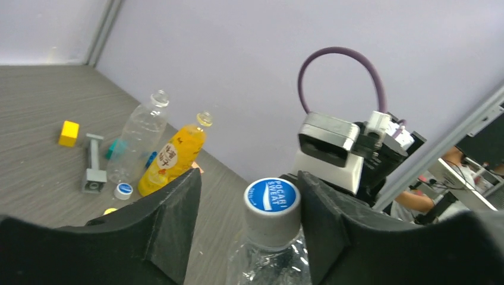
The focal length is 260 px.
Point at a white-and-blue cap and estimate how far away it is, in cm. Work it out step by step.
Location: (271, 197)
Opposite edges: (272, 177), (272, 247)
Span in pixels = 247 - 177 = 70 px
True span ~ 3.6 cm
Distance from the camera = focal length * true span / span in pixels = 260 * 3.6 / 70 = 13.4 cm
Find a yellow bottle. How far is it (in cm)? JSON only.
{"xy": [177, 154], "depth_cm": 47.6}
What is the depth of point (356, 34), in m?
0.674
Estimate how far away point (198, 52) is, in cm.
76.7
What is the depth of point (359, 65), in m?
0.692
